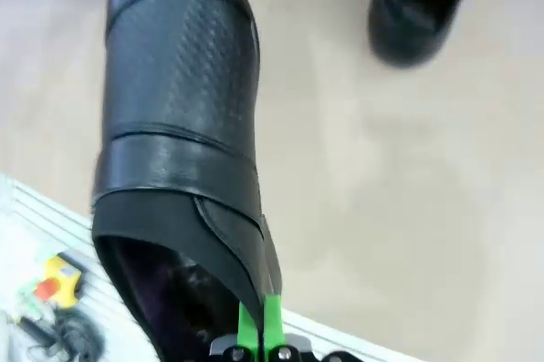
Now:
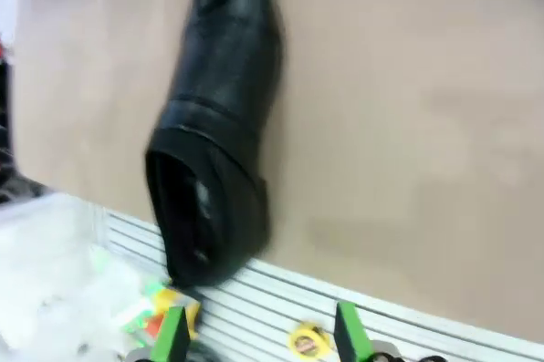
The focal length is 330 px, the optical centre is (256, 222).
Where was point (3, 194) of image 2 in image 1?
out of view
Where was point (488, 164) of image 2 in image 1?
[296, 195]
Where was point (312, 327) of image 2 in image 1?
hidden
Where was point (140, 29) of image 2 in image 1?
[73, 45]
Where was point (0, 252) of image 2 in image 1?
out of view
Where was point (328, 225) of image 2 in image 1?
hidden
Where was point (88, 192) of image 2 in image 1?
[6, 167]
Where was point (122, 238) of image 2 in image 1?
[24, 209]
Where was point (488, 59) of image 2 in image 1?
[311, 122]
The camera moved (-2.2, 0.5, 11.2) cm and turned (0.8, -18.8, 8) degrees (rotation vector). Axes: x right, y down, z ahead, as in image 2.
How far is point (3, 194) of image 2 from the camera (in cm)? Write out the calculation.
Same point in image 1: out of view, so can't triangulate
Estimated depth ≈ 241.6 cm
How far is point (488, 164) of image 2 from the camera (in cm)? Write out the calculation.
Same point in image 1: (296, 195)
Lens distortion: too large to triangulate
Estimated depth ≈ 19.0 cm
